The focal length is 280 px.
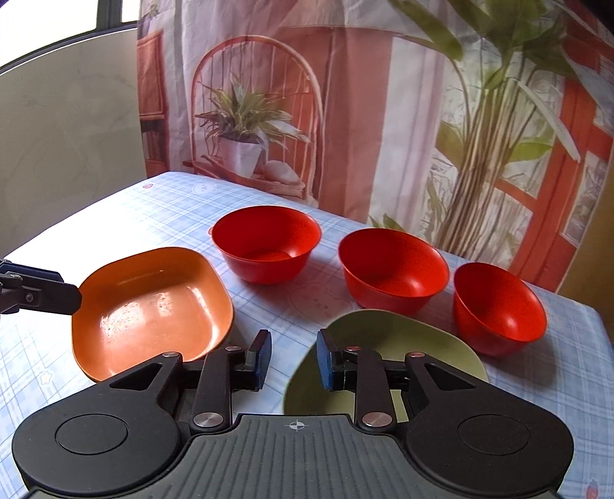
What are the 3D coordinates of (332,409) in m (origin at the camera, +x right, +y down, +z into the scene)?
(0.031, 0.110, 0.204)

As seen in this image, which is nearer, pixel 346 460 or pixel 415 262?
pixel 346 460

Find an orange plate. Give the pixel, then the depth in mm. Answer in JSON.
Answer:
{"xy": [154, 303], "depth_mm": 278}

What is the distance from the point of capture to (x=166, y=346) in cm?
23.8

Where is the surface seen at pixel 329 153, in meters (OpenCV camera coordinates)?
(0.071, -0.228, 0.536)

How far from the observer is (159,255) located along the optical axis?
0.292m

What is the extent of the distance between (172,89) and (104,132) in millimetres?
461

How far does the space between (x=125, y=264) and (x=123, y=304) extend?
44 millimetres

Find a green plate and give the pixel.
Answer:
(384,346)

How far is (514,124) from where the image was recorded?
297mm

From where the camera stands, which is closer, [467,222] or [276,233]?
[276,233]

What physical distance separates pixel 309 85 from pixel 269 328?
0.457 metres

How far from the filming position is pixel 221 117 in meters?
0.634

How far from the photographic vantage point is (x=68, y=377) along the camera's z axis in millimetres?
198

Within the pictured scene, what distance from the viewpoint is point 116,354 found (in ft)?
0.735

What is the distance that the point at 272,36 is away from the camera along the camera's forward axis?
444mm

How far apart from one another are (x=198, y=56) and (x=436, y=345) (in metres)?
0.804

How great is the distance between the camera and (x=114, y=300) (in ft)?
0.873

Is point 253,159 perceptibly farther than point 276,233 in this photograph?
Yes
